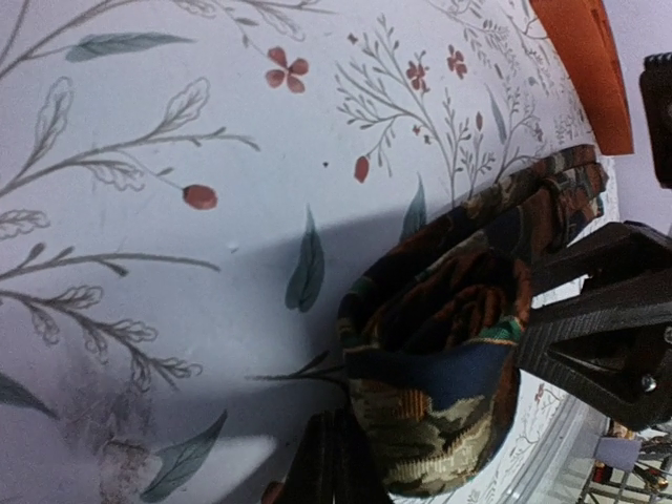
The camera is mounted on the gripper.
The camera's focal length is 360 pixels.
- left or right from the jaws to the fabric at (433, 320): right
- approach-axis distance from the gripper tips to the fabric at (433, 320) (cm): 0.7
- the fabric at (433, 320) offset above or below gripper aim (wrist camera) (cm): up 3.4
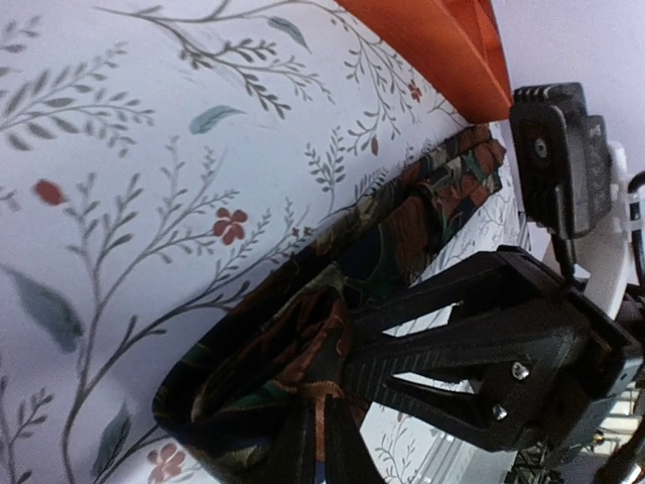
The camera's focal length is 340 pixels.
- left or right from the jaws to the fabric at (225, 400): left
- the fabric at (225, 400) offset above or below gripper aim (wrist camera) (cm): up 0.4
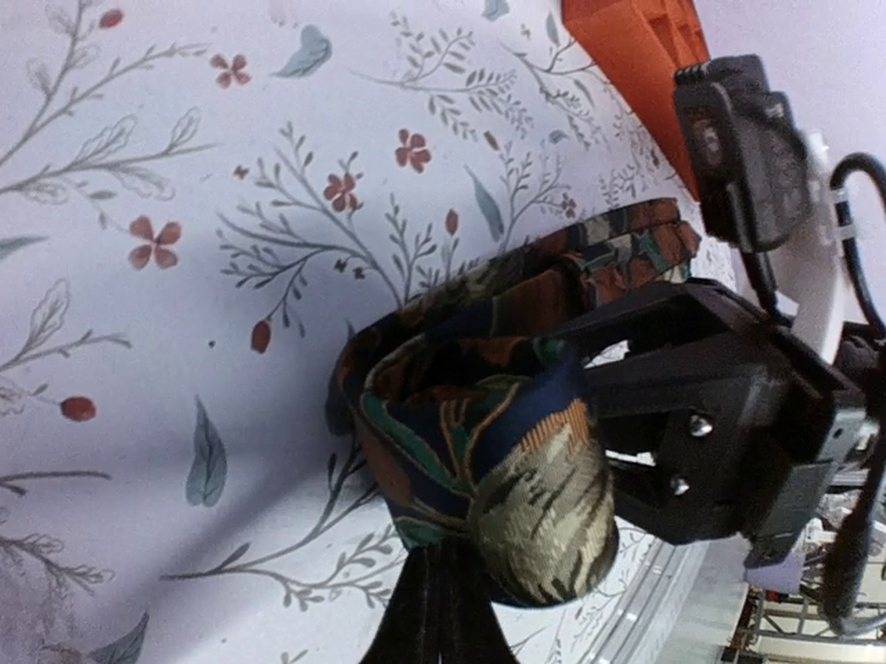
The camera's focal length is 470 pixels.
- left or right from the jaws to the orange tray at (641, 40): right
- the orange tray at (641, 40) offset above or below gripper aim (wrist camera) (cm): up 14.7
